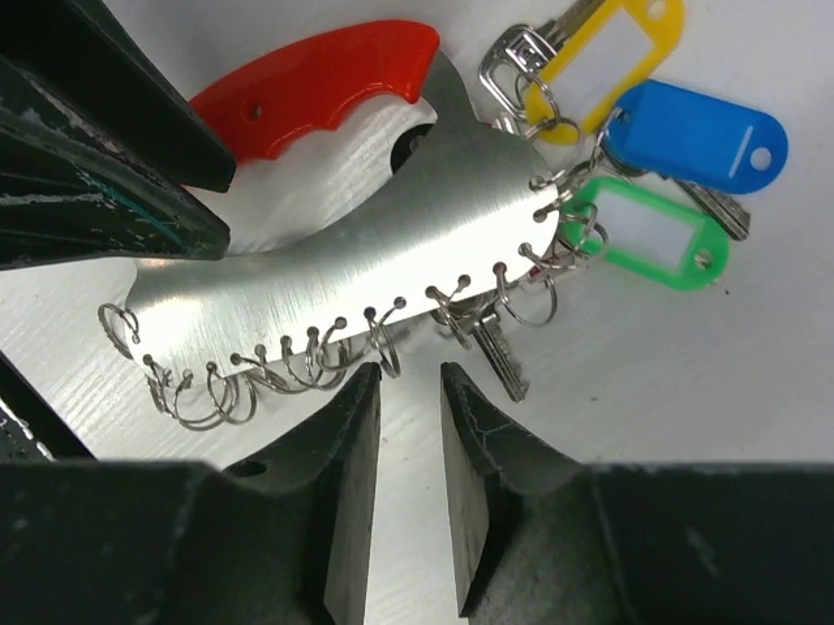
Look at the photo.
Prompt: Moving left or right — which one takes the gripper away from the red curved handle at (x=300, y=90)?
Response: Right

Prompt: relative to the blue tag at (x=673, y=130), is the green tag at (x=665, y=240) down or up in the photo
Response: Down

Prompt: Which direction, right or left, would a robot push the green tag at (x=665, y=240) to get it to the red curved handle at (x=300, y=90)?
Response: Left

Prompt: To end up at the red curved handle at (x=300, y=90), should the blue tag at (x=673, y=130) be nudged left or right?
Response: Left

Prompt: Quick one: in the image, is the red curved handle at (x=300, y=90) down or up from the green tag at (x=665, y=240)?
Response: Up

